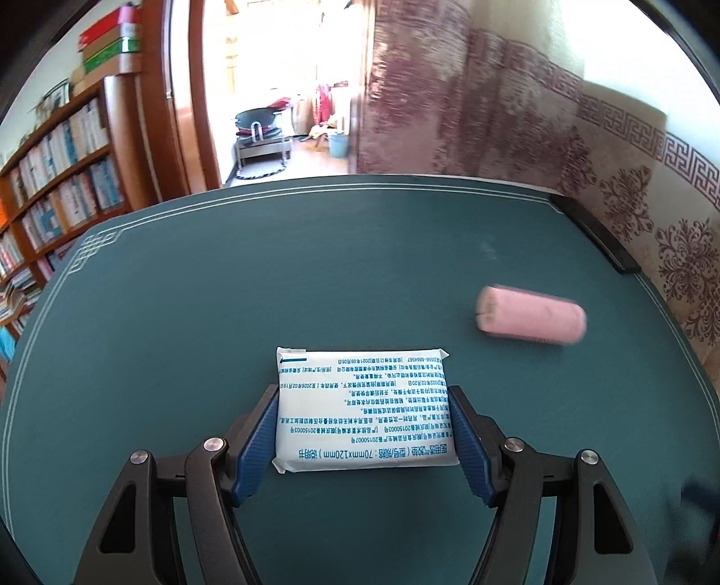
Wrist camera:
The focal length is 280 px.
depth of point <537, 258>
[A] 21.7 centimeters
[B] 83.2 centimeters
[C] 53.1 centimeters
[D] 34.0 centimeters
A
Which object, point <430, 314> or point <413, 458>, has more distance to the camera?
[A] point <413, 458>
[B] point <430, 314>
B
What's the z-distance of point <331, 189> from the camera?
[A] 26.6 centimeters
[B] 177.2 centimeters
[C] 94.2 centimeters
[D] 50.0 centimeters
A
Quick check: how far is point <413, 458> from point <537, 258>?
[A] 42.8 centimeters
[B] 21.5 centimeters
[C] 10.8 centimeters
B
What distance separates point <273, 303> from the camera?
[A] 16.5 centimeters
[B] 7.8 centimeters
A
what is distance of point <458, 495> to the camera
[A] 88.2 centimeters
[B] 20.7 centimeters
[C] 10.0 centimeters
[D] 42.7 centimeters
C
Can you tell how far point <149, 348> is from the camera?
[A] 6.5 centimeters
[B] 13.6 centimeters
B
